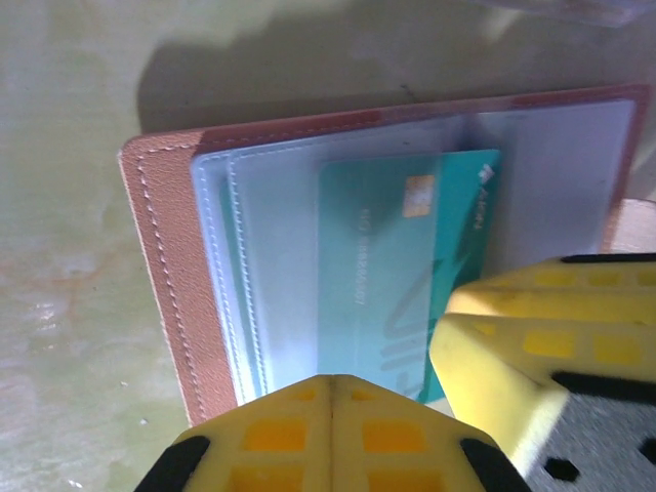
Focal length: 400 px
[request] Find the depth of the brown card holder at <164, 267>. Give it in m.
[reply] ~0.091 m
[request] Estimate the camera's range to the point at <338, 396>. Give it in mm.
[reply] ~79 mm
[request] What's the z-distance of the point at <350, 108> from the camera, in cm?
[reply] ~9.8 cm
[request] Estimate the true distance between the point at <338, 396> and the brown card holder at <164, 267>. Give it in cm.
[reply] ~4.8 cm
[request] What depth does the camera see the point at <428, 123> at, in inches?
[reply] ~4.0 in
